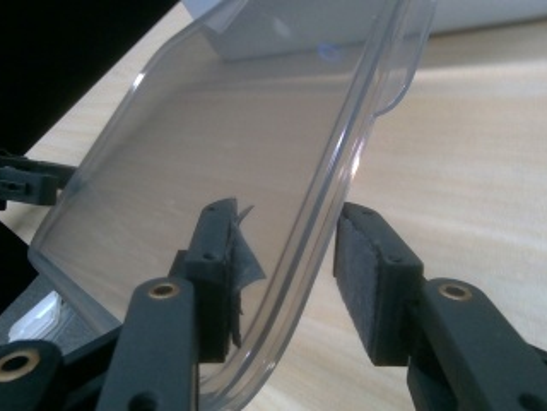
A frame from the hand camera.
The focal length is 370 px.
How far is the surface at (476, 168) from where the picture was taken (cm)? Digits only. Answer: 17.3
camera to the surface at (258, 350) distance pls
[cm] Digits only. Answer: 9.4
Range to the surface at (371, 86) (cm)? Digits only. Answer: 12.5
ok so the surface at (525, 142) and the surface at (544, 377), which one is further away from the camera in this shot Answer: surface at (525, 142)
